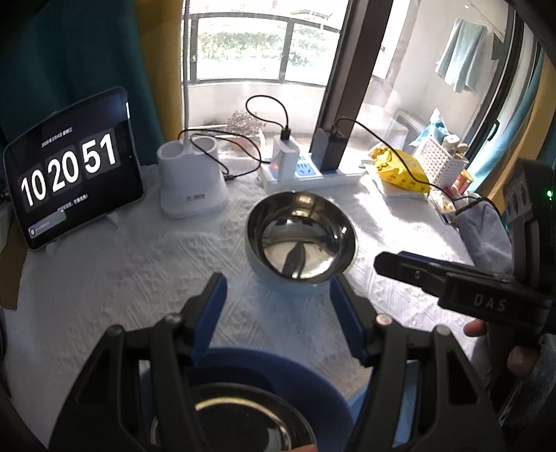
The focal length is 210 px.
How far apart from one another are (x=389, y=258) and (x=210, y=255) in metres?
0.199

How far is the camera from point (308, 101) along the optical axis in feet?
5.702

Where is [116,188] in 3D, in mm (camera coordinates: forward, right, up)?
(240, -230, 52)

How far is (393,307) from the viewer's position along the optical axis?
0.239 m

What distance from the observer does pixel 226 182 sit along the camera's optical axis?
13.19 inches

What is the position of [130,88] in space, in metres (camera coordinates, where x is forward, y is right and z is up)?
(0.195, -0.199, 0.186)

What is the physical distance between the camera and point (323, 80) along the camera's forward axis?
1.668 metres

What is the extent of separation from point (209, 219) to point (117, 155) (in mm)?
168

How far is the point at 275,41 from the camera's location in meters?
1.257

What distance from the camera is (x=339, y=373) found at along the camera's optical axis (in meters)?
0.183

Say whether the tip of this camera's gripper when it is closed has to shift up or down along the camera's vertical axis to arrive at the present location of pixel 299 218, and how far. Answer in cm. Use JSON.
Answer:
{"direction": "up", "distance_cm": 4.3}

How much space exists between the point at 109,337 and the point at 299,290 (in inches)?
6.12

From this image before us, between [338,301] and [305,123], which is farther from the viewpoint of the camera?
[305,123]

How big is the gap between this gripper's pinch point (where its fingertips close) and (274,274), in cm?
4.7

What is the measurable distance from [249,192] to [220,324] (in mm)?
201

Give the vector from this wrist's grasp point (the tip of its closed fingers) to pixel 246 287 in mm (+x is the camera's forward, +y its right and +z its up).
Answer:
(104, -33, -37)

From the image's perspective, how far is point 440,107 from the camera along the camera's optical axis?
1532 mm

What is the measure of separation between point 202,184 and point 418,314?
0.366 m

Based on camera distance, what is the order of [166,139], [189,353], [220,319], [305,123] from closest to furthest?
[189,353] → [220,319] → [166,139] → [305,123]

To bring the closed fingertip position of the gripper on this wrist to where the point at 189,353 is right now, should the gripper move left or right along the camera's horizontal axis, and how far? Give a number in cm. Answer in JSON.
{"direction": "left", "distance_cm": 3.1}

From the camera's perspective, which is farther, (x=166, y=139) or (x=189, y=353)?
(x=166, y=139)

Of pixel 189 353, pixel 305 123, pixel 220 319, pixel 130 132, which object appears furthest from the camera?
pixel 305 123

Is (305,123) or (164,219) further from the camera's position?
(305,123)

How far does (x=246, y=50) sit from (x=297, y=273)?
1.818 meters

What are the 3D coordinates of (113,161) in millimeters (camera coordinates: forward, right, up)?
(226, -229, 89)

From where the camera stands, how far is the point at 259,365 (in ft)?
0.418

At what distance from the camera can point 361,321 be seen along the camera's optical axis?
0.075 metres
